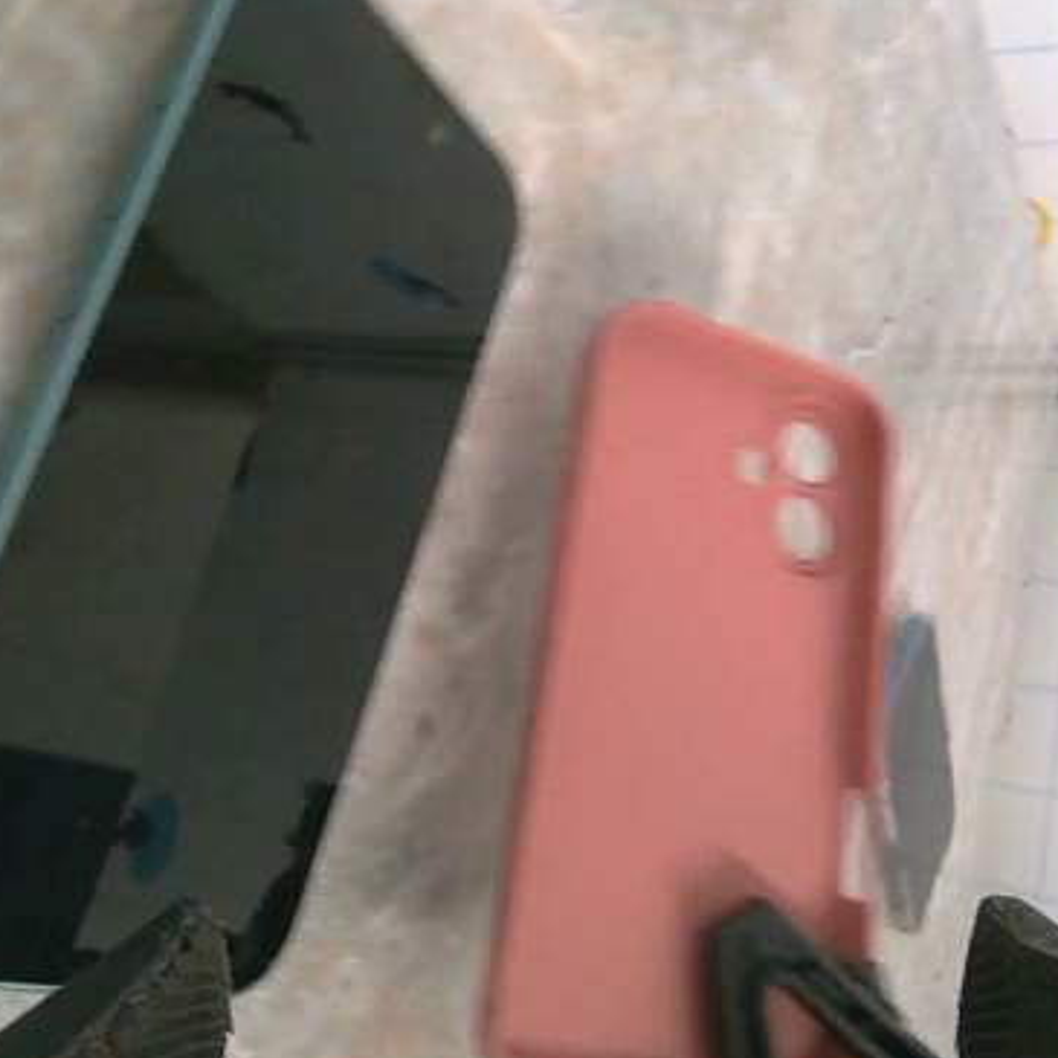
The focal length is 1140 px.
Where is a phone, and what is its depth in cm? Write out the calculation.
Position in the image: (114, 734)
Opposite edges: (23, 982), (396, 36)
Size in the image = √((396 − 23)² + (982 − 36)²) = 1017 px
True size ≈ 14.4 cm
Distance from the camera = focal length × true size / size in the image = 1140 × 14.4 / 1017 = 16.1 cm
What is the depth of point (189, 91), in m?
0.146
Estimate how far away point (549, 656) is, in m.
0.203
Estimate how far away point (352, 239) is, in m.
0.174
